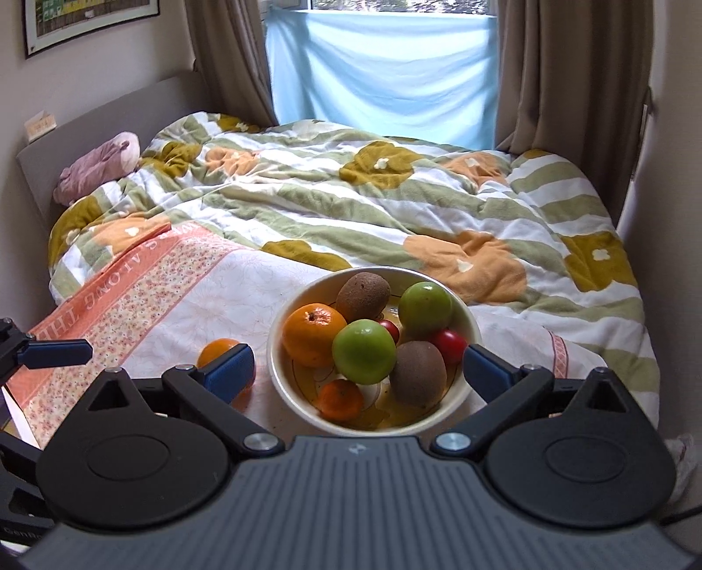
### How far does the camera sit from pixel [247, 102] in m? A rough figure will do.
Judging by eye, pixel [247, 102] is 1.52 m from the camera.

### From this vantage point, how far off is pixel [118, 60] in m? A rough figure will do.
The distance between the lens and pixel [118, 60] is 1.01 m.

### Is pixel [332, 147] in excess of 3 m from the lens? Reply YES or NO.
NO

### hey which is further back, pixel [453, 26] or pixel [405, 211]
Ranking pixel [453, 26] and pixel [405, 211] by depth, the farther comes out as pixel [453, 26].

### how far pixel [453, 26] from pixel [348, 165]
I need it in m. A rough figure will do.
The segment joining pixel [453, 26] and pixel [348, 165] has a length of 0.83 m.

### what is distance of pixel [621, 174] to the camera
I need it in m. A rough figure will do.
The depth at pixel [621, 174] is 0.93 m.

